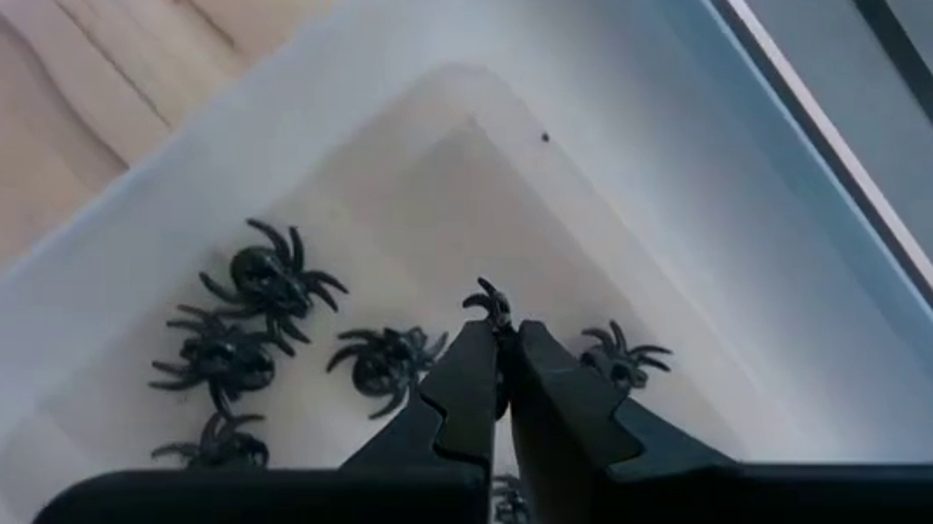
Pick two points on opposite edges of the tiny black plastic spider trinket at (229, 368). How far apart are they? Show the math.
Real size ≈ 2.3 cm
Edge pixels: (181, 350), (269, 384)
Apparent size = sqrt((269 - 181)^2 + (384 - 350)^2) = 94 px
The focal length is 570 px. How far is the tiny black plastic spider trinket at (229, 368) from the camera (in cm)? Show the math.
Distance = focal length * real size / apparent size = 570 * 2.3 / 94 = 13.9 cm
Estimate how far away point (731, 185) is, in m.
0.178
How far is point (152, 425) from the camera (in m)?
0.142
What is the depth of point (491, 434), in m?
0.066
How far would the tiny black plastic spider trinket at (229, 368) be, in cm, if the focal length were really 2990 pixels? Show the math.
Distance = focal length * real size / apparent size = 2990 * 2.3 / 94 = 73.2 cm
